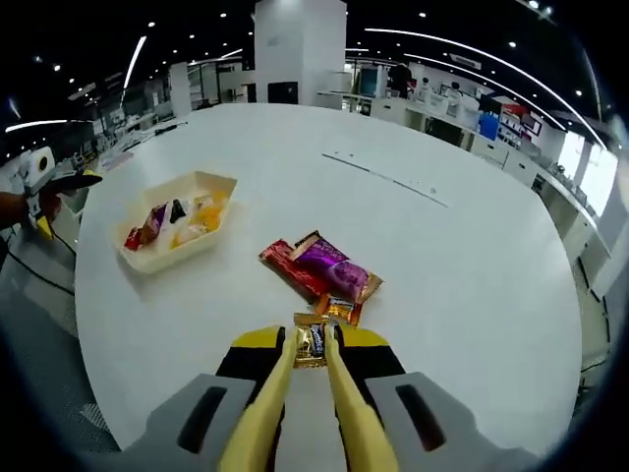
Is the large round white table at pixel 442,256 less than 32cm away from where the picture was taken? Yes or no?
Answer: Yes
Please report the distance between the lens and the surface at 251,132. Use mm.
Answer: It's about 616mm away.
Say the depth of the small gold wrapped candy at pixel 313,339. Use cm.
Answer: Around 11.0cm.
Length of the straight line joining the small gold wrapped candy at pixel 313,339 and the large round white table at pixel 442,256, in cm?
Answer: Approximately 21.4cm.
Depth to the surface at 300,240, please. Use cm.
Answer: Somewhere near 25.1cm.
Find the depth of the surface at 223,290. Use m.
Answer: I'd say 0.196m.
